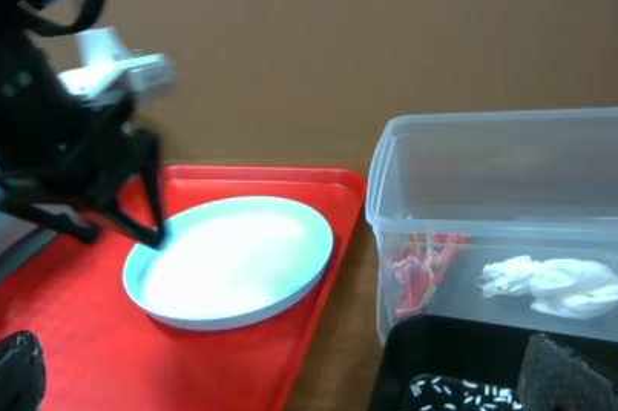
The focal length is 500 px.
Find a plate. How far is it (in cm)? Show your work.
Location: (236, 266)
Edges: (126, 289), (333, 237)
Size in pixels = √((333 - 126)² + (289 - 237)²) = 213 px
True size ≈ 18.3 cm
Distance from the camera = focal length × true size / size in pixels = 500 × 18.3 / 213 = 43.0 cm
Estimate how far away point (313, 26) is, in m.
0.562
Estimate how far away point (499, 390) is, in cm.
29.4
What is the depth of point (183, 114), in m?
0.664
